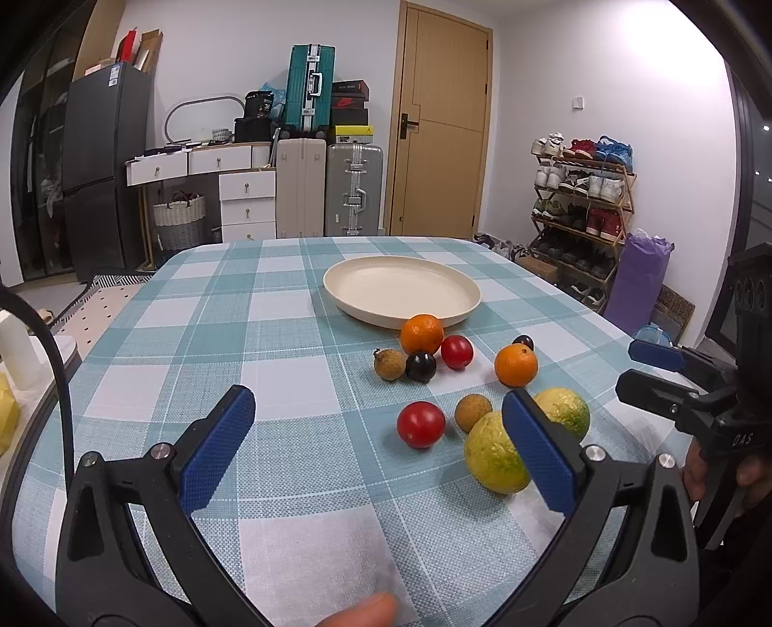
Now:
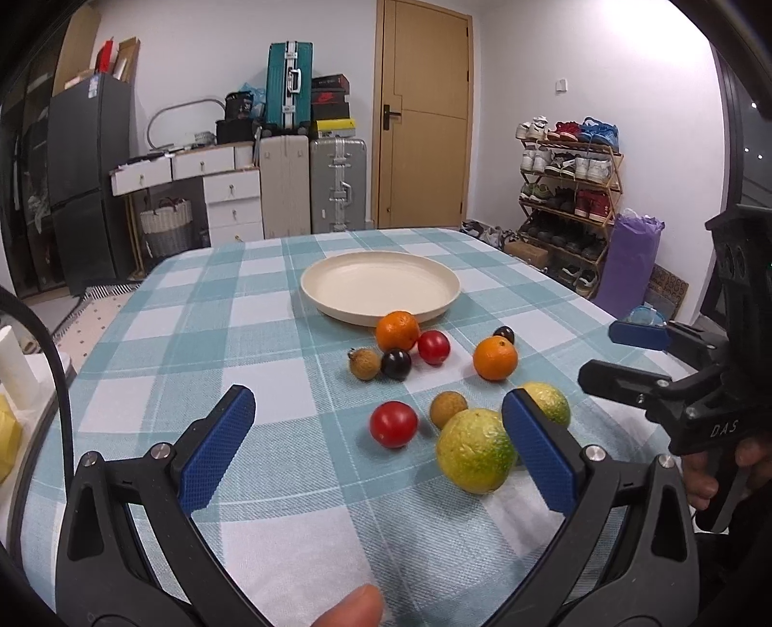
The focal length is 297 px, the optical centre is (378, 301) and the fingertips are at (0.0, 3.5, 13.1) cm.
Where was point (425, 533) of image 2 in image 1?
[451, 533]
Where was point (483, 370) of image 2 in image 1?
[505, 376]
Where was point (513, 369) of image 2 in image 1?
[533, 376]
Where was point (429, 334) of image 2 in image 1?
[452, 339]
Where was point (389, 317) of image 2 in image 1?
[415, 320]
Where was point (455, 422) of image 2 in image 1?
[485, 422]
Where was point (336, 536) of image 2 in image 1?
[358, 534]
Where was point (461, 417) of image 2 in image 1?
[490, 418]
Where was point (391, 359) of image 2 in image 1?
[416, 361]
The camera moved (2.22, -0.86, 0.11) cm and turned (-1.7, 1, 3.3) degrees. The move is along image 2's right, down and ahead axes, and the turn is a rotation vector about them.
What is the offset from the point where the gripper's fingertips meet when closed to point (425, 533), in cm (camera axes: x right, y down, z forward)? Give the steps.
In image 1: (451, 533)
Lens distortion: too large to triangulate
Depth ≈ 14.7 cm
Right of the camera ≈ 3.1 cm
Down from the camera ≈ 15.0 cm
Offset = (right, down, depth) - fingertips = (3.1, 15.0, 14.7) - (0.0, 3.5, 13.1) = (3.1, 11.5, 1.6) cm
If I closed now, would that point be between the fingertips? no
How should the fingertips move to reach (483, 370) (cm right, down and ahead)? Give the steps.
In image 1: (505, 376)
Lens distortion: too large to triangulate
Depth ≈ 27.4 cm
Right of the camera ≈ 10.4 cm
Down from the camera ≈ 6.7 cm
Offset = (right, down, depth) - fingertips = (10.4, 6.7, 27.4) - (0.0, 3.5, 13.1) = (10.4, 3.2, 14.3) cm
If I closed now, would that point be between the fingertips? no
